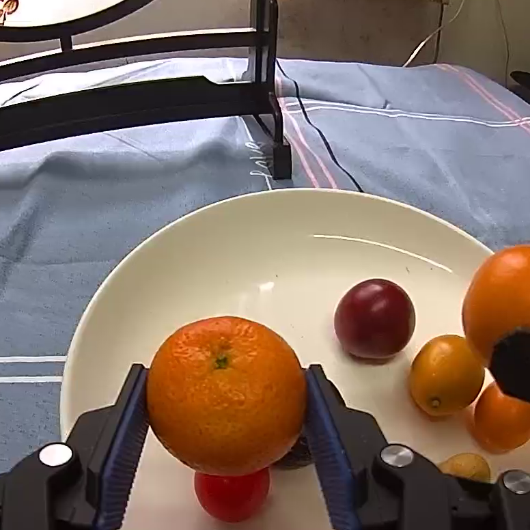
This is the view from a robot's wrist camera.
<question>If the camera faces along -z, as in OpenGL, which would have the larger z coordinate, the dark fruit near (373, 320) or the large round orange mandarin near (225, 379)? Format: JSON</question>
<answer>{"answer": "the large round orange mandarin"}</answer>
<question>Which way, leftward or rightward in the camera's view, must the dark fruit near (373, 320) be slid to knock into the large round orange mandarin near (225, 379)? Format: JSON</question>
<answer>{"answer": "leftward"}</answer>
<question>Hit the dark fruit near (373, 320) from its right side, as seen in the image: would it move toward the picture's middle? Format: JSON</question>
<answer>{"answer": "yes"}</answer>
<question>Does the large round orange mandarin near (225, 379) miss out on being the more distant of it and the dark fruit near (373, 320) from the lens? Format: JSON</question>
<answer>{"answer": "yes"}</answer>
